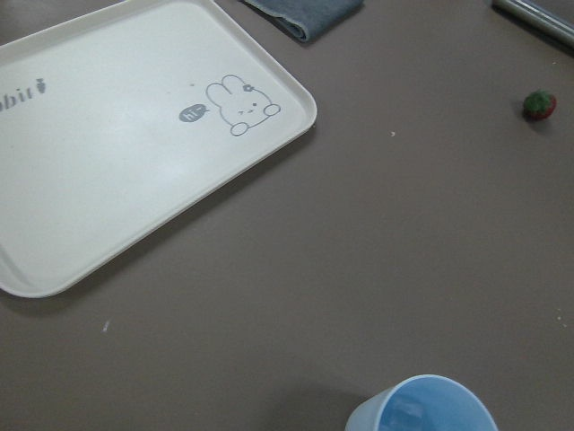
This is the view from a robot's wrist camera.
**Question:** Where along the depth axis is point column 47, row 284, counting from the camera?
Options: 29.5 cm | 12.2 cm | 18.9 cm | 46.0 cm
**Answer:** 29.5 cm

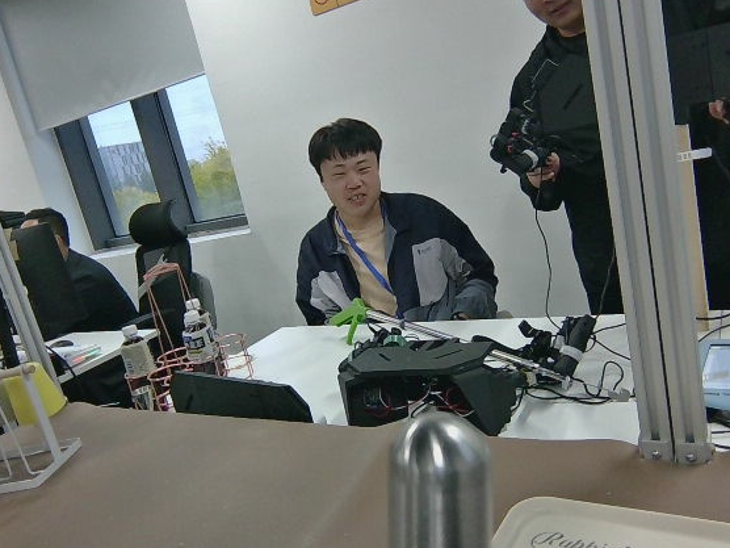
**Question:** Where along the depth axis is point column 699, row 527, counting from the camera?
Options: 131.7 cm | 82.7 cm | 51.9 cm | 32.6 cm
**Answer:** 51.9 cm

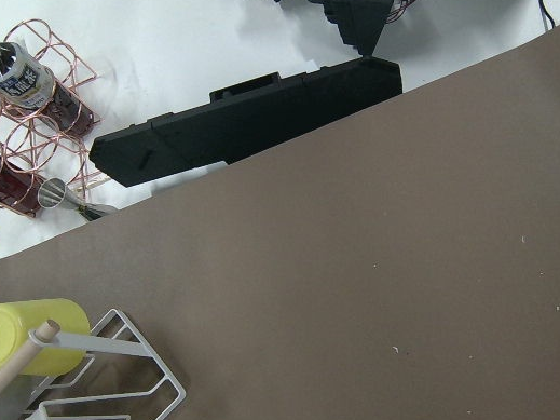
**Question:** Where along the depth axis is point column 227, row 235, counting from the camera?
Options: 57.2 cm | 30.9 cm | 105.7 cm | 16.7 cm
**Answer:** 57.2 cm

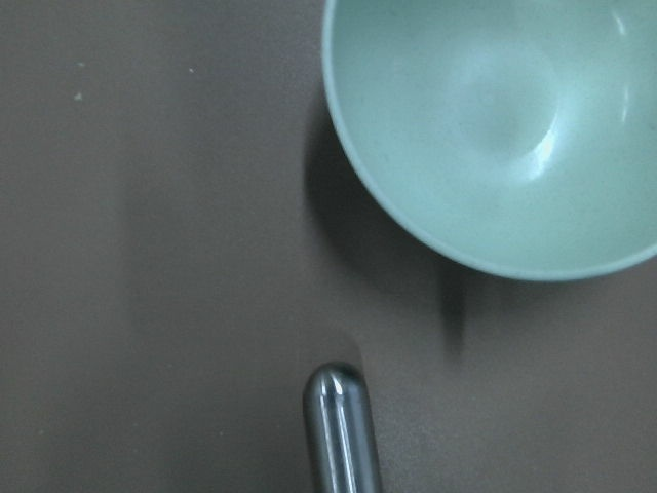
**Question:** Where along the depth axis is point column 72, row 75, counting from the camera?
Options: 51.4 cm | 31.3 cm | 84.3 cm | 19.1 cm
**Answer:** 19.1 cm

